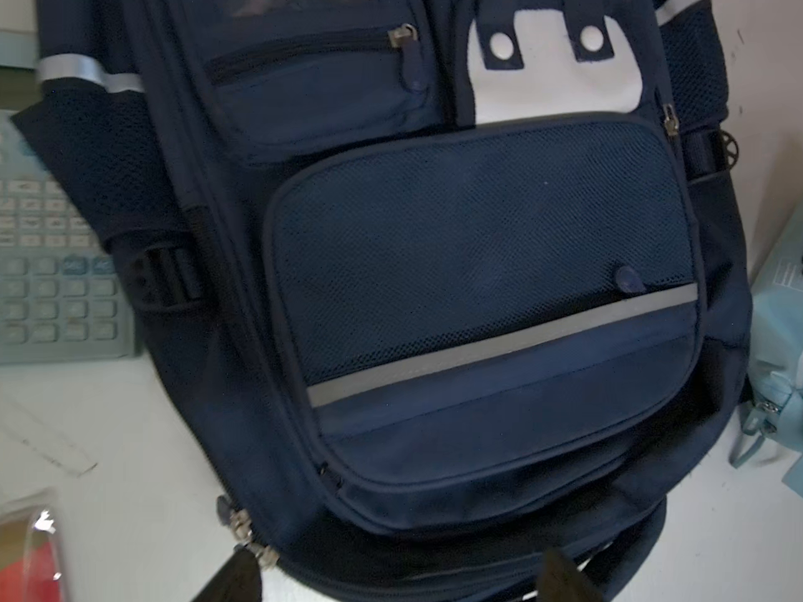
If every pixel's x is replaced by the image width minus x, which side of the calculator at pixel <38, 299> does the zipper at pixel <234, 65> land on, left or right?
Left
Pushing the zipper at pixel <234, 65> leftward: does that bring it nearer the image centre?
No
